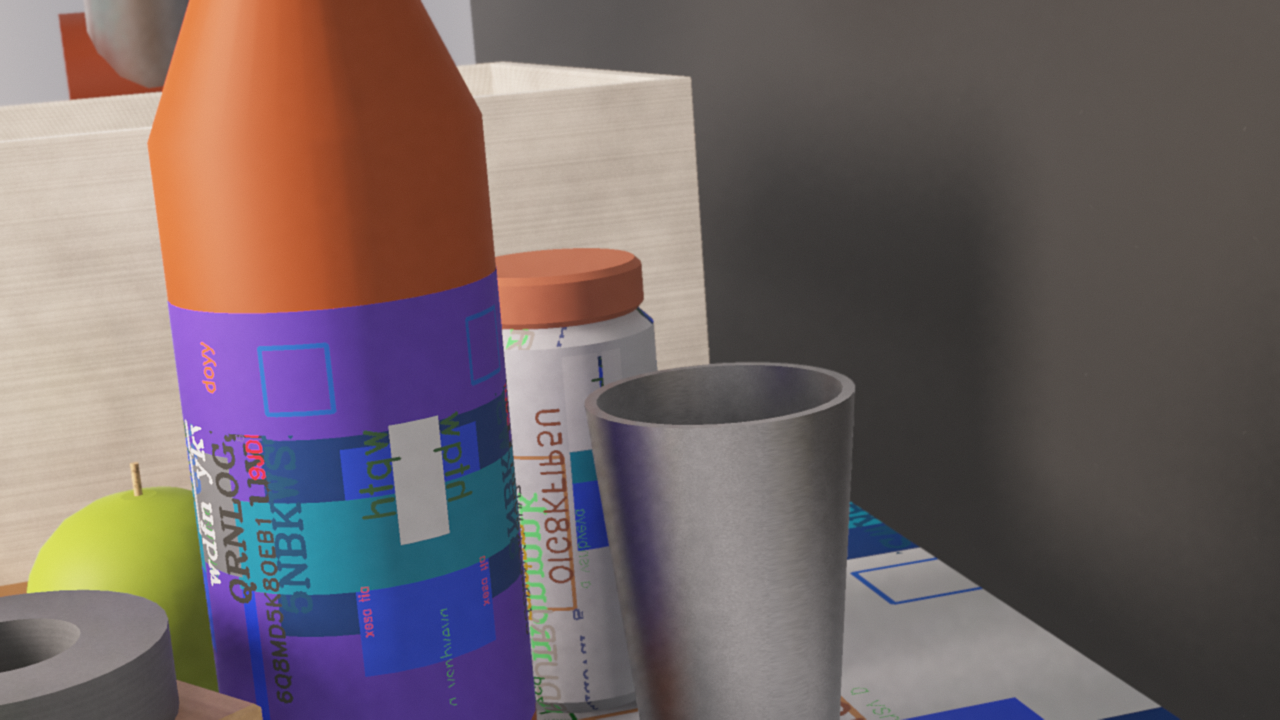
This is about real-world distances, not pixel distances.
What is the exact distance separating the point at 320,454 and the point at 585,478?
0.137 metres

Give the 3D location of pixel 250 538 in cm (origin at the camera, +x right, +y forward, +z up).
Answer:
(-8.7, 39.2, -4.0)

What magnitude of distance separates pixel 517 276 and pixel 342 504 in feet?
0.439

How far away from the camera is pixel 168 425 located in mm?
696

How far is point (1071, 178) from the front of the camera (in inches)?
32.07

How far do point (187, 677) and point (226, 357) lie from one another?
0.572ft

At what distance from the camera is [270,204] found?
371 millimetres

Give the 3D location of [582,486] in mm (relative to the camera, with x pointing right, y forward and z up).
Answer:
(-17, 508, -37)

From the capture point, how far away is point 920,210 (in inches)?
38.42

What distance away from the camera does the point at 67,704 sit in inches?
13.37

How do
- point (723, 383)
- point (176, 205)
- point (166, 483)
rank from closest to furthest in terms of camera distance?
1. point (176, 205)
2. point (723, 383)
3. point (166, 483)

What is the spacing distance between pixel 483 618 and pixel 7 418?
0.341 metres

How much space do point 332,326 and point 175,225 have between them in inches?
1.69

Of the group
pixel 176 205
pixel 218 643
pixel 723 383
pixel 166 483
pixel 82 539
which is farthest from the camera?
pixel 166 483

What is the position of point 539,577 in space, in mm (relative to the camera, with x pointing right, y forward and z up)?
(-29, 515, -64)

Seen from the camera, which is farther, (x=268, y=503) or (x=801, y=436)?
(x=801, y=436)

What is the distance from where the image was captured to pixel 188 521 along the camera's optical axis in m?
0.531

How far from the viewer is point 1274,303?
68.0cm

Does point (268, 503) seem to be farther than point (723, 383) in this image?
No

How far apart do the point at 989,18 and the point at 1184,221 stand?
18.6cm

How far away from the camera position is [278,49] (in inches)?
14.64

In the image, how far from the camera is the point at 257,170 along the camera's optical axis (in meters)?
0.370

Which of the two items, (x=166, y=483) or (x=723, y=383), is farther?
(x=166, y=483)
